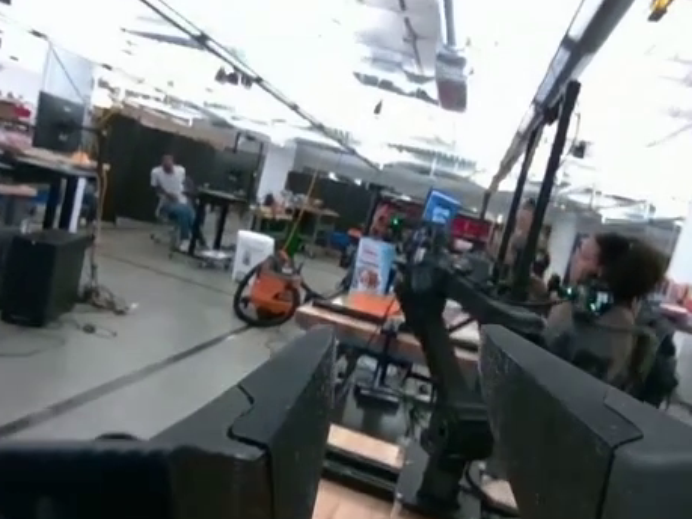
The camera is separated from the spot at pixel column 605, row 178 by 513.9 cm.
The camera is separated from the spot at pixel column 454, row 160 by 552.5 cm.
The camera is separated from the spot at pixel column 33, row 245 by 329.3 cm.
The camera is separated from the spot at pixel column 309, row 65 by 563.8 cm.
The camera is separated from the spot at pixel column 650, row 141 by 498.4 cm.
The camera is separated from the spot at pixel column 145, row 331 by 370.7 cm.
